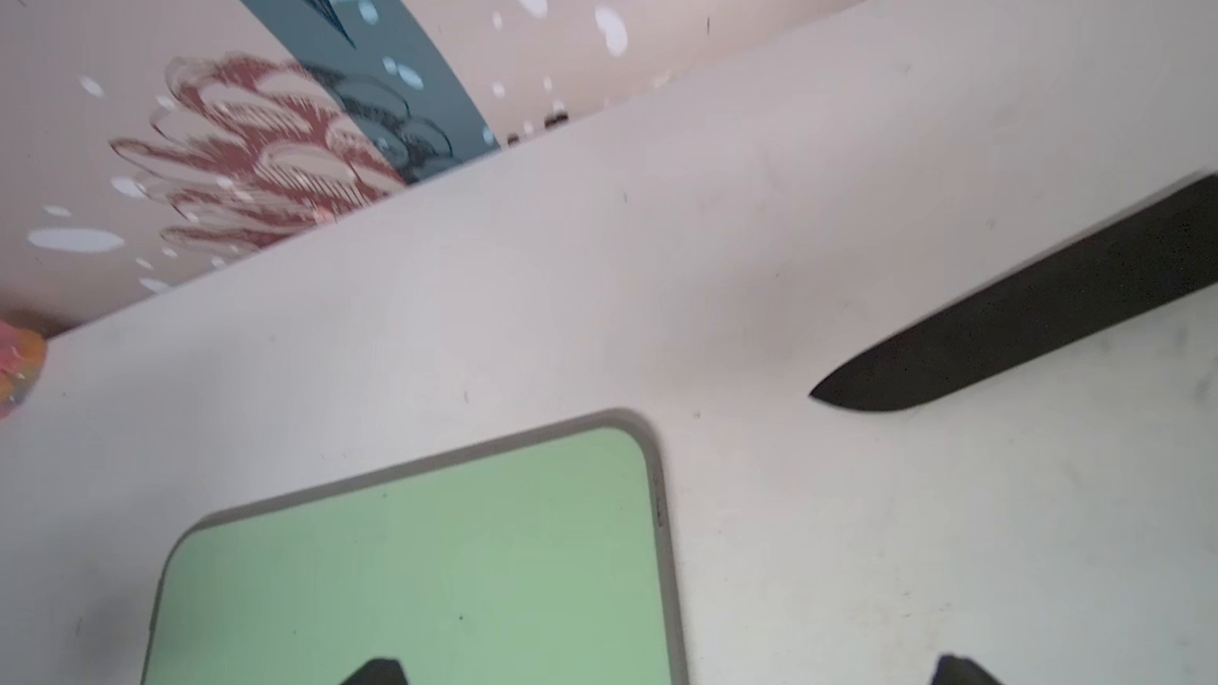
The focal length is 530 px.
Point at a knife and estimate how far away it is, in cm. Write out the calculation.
Location: (1215, 228)
Edges: (1104, 228), (1138, 314)
Size in the image = sqrt((1138 - 1104)^2 + (314 - 228)^2) = 92 px
Actual size ≈ 4.0 cm
Depth = focal length * actual size / size in the image = 530 * 4.0 / 92 = 23.0 cm
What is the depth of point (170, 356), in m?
0.42
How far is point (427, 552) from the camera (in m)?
0.29
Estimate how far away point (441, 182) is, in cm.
39.3
